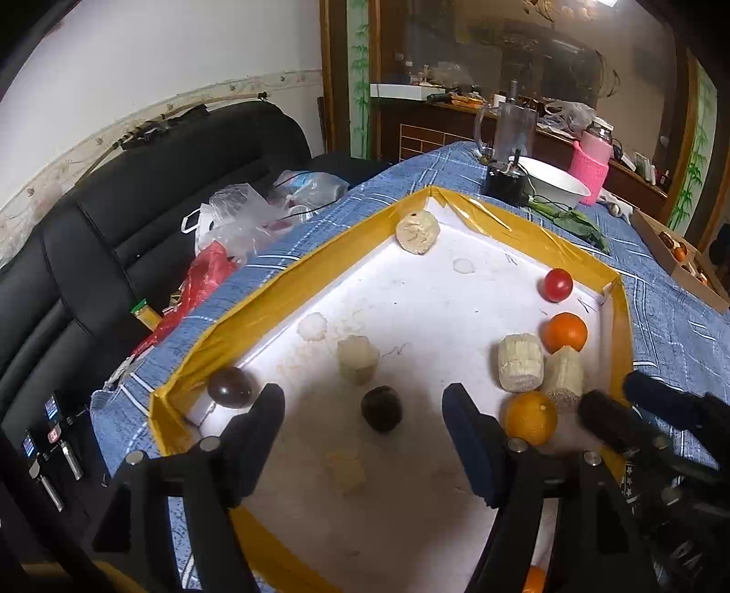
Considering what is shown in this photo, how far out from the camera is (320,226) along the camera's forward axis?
0.273 meters

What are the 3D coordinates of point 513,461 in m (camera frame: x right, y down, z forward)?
(0.044, 0.043, 0.065)

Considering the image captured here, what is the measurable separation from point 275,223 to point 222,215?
14.1 centimetres

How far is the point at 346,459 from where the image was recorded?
132mm

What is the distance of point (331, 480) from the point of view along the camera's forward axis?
125 millimetres

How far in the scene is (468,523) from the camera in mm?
106

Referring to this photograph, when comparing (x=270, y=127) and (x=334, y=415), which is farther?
(x=270, y=127)

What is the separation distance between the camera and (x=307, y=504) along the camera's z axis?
11.5 centimetres

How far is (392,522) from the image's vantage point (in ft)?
0.359

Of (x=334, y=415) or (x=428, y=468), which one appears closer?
(x=428, y=468)

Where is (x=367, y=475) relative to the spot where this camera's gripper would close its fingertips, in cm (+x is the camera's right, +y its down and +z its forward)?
(0.3, 4.8, -0.3)

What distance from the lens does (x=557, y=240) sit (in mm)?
220

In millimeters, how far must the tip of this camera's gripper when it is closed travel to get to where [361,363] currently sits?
26

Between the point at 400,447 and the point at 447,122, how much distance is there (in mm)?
1025

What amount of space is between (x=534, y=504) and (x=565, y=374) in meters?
0.117

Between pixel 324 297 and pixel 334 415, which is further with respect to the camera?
pixel 324 297

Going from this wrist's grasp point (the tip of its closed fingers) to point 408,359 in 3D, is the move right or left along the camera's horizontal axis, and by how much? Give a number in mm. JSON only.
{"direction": "right", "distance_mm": 30}

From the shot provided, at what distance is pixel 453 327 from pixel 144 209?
32.56 inches

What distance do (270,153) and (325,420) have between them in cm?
103.2

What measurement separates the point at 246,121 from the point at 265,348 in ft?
3.177

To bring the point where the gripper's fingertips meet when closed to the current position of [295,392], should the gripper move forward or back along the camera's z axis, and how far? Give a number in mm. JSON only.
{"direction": "forward", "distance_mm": 27}

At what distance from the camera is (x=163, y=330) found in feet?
1.499

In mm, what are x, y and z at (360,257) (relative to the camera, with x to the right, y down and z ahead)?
(-1, -47, 228)

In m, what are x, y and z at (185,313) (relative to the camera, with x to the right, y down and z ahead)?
(-0.358, -0.002, 0.485)

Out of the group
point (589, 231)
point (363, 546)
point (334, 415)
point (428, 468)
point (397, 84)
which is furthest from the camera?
point (397, 84)

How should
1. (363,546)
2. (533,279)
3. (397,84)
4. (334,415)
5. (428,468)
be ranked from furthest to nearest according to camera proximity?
(397,84)
(533,279)
(334,415)
(428,468)
(363,546)

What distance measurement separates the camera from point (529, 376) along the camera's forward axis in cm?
13.8
